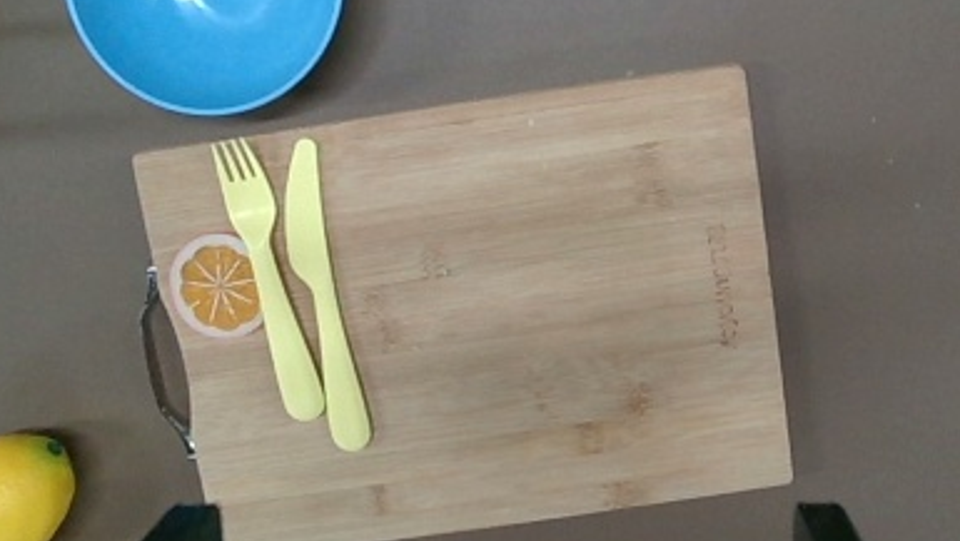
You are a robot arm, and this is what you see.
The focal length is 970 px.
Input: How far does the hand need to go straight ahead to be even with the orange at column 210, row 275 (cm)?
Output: ~35.3cm
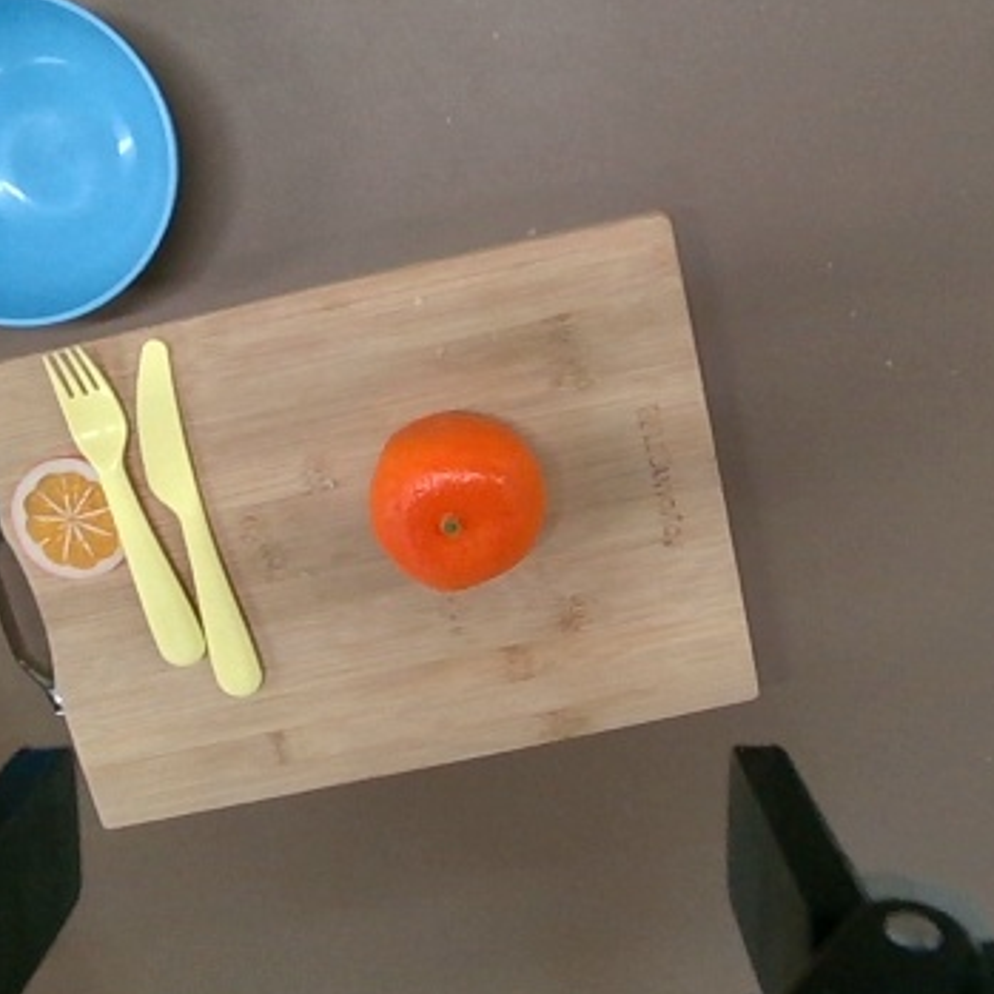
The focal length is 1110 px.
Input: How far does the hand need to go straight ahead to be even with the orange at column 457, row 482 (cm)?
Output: ~28.3cm
